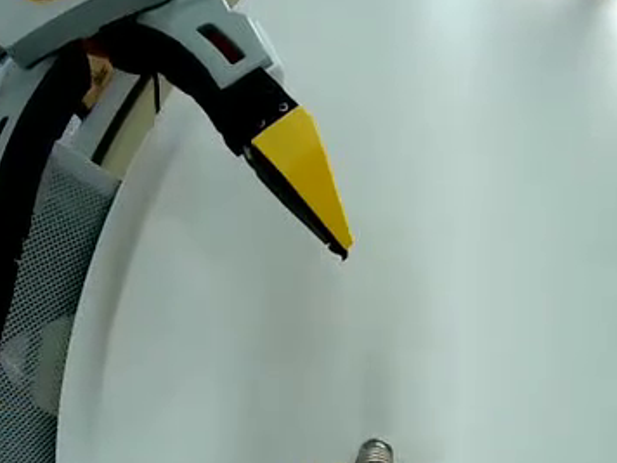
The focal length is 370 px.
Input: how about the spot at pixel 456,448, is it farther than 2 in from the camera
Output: Yes
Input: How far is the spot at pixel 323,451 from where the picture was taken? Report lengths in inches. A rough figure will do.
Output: It's about 6 in away.
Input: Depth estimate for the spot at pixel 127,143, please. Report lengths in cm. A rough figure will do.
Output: Its depth is about 139 cm.
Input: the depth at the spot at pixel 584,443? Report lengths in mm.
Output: It's about 132 mm away.
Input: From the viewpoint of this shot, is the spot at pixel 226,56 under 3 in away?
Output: No
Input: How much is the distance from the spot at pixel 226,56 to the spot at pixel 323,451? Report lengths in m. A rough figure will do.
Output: I get 0.18 m.
